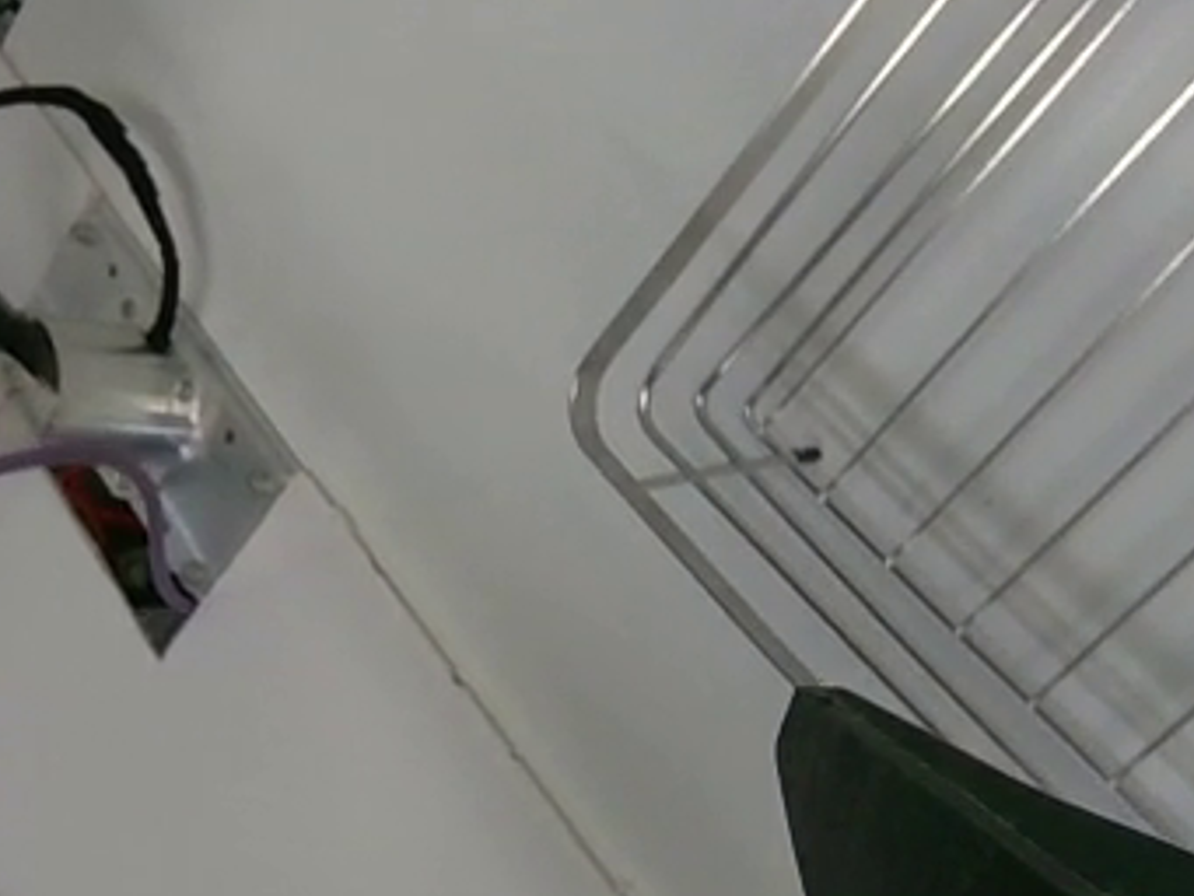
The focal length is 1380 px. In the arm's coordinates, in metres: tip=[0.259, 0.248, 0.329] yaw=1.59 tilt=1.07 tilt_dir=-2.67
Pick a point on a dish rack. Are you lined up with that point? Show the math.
Dish rack: pixel (1066, 344)
Going straight down, the gripper lands at: (1081, 633)
Gap right in the picture ≈ -0.001 m
Gap up in the picture ≈ 0.088 m
Picture right, in the arm's axes = (cos(yaw), sin(yaw)) = (cos(1.59), sin(1.59)) = (-0.019, 1.000)
Picture up, in the arm's axes = (-sin(yaw), cos(yaw)) = (-1.000, -0.019)
Move = gap right · picture right + gap up · picture up = -0.001 · (-0.019, 1.000) + 0.088 · (-1.000, -0.019) = (-0.088, -0.003) m
Goal = tip + move = (0.259, 0.248) + (-0.088, -0.003) = (0.171, 0.245) m
Distance to move = √((-0.088)² + (-0.003)²) = 0.088 m
Lined up (within 0.02 m)? 0.088 ≥ 0.02, so no
